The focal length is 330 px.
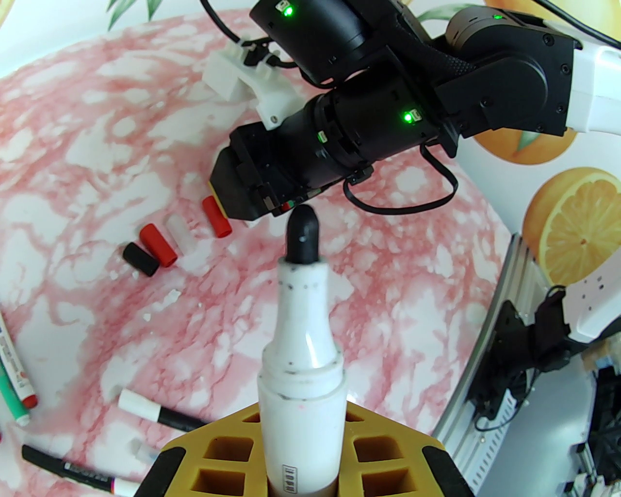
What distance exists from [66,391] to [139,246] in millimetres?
141

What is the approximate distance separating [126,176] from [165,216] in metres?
0.060

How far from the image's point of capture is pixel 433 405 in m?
0.311

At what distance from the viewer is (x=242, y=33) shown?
46.3 cm

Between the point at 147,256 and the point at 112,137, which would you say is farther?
the point at 112,137

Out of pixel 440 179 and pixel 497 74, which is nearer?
pixel 497 74

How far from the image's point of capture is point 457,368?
1.142 feet

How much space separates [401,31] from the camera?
0.123 meters

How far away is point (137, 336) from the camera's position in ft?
0.737

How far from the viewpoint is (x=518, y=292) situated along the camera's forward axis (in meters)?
0.484

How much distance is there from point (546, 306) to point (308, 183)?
13.21 inches

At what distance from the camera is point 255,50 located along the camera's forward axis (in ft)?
0.698

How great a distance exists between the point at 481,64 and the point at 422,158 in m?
0.419

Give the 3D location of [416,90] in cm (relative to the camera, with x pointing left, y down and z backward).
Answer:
(-5.9, -8.2, -14.5)

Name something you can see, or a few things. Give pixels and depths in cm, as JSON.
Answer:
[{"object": "black cap", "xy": [140, 259], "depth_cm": 24.0}, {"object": "table", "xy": [73, 121], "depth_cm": 26.8}, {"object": "white pen", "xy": [301, 349], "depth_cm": 4.7}]

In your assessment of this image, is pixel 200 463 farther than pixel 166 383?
No

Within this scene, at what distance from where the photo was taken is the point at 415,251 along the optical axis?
39.6cm

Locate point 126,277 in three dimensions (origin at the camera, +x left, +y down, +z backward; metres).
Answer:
(0.143, 0.023, -0.240)
